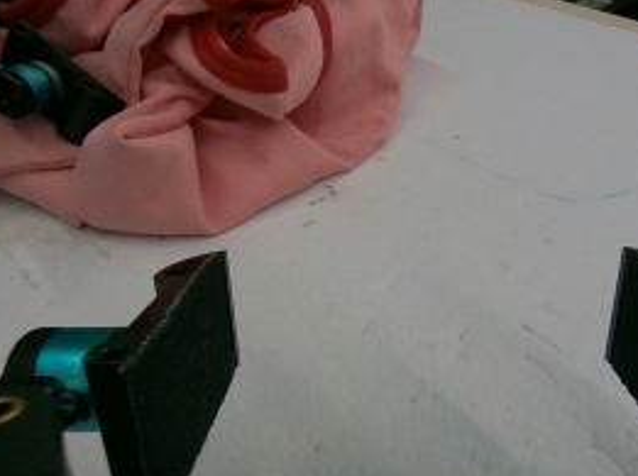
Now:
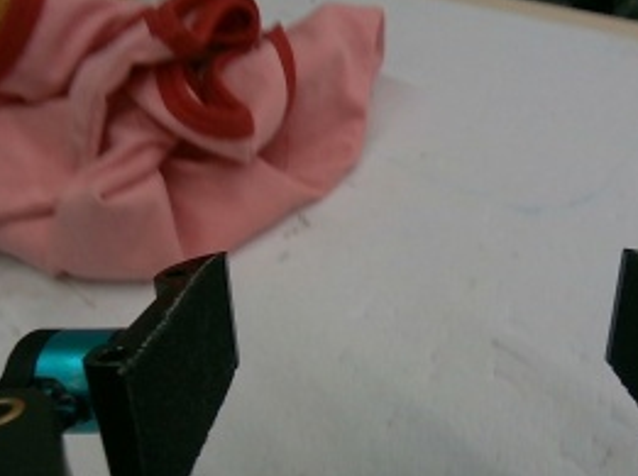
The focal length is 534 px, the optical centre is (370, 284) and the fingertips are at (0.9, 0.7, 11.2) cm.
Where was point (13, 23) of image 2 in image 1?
out of view
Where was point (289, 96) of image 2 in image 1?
[325, 61]
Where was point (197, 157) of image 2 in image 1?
[227, 118]
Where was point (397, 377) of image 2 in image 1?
[422, 353]
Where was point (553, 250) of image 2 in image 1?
[589, 240]
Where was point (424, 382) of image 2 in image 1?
[450, 360]
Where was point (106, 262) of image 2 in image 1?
[126, 214]
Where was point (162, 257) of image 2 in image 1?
[183, 214]
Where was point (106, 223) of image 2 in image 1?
[129, 173]
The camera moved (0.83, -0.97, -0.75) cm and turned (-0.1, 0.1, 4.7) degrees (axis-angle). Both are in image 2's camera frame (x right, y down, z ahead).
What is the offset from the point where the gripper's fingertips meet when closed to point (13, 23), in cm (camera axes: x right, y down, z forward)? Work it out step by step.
Same point in image 1: out of view, so can't triangulate
Estimated depth ≈ 18.6 cm
Right of the camera ≈ -12.6 cm
Down from the camera ≈ -9.3 cm
From the fingertips = (right, down, depth) − fingertips = (-12.6, -9.3, 18.6) − (0.9, 0.7, 11.2) = (-13.5, -10.0, 7.4) cm
Between the fingers? no
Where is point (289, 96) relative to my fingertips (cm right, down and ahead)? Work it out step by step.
Same point in image 1: (325, 61)
Lens distortion: small
With the camera's turn undone = (325, 61) rotated by (0.1, -0.1, -4.7) degrees = (306, 64)
Disparity in y = 64 − 96 = -32 px
Pixels from centre = 64 − 284 = -220 px
Depth = (focal length × move down − pixels from centre × move ahead) / disparity = (534 × (-0.97) − (-220) × (-0.75)) / (-32) = (-517.98 − 165) / (-32) = -682.98 / (-32) = 21.3 cm
Right of the camera = (x − centre x) × depth / focal length = (289 − 370) × 21.3 / 534 = -3.2 cm
Down from the camera = (y − centre y) × depth / focal length = (96 − 284) × 21.3 / 534 = -7.5 cm
From the fingertips = (right, down, depth) − fingertips = (-3.2, -7.5, 21.3) − (0.9, 0.7, 11.2) = (-4.1, -8.2, 10.1) cm
Between the fingers? no
